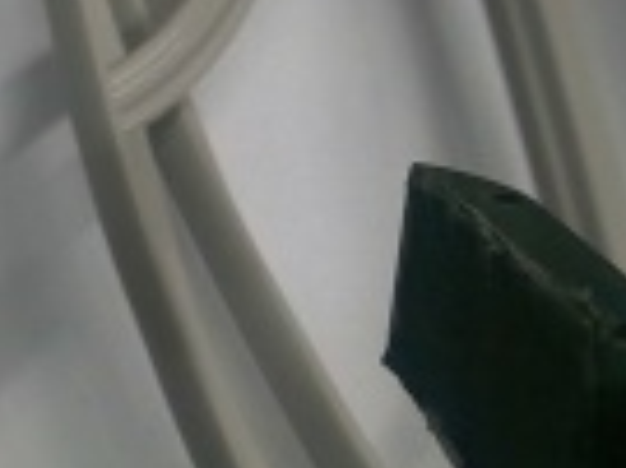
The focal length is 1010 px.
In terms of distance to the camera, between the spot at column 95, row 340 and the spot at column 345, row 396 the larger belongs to the spot at column 345, row 396.
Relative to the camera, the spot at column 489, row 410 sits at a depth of 8.9 cm.
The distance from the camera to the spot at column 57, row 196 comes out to 15.4 cm.
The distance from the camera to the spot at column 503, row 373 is 8.8 cm.
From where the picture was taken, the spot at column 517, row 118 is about 21.4 cm away.
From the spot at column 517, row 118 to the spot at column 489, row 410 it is 13.3 cm.
